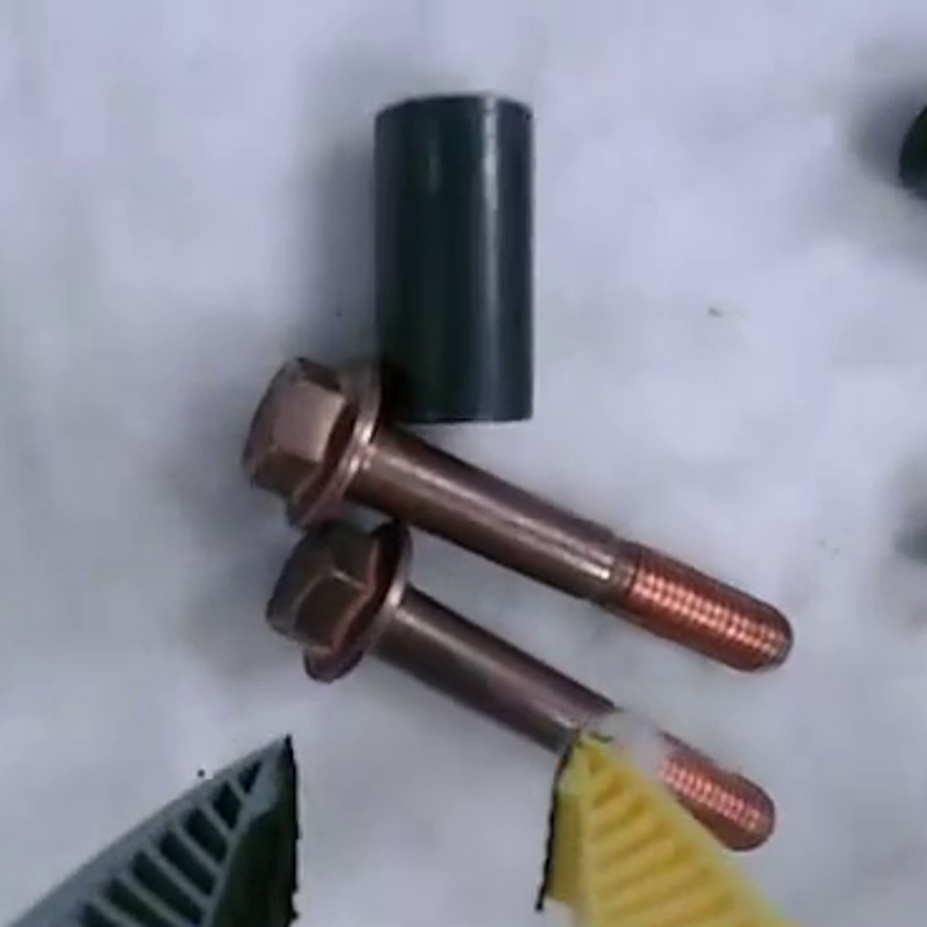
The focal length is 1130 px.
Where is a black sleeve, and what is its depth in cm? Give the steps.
Pixel: (452, 251)
Opposite edges: (453, 96), (453, 422)
Size in the image = 422 - 96 = 326 px
Actual size ~ 3.6 cm
Distance from the camera = focal length * actual size / size in the image = 1130 * 3.6 / 326 = 12.5 cm
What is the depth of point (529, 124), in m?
0.130
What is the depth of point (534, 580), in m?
0.145
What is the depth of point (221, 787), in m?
0.119
